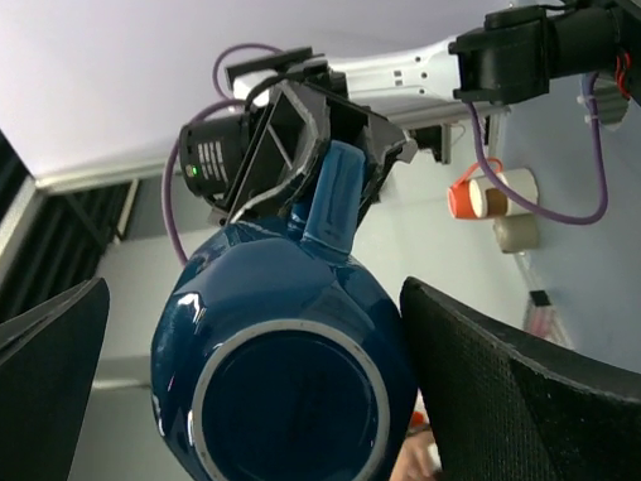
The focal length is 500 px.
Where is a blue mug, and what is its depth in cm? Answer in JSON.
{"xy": [284, 384], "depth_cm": 11.5}
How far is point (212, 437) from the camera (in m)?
0.115
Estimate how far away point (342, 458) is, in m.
0.117
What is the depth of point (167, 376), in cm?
11.9
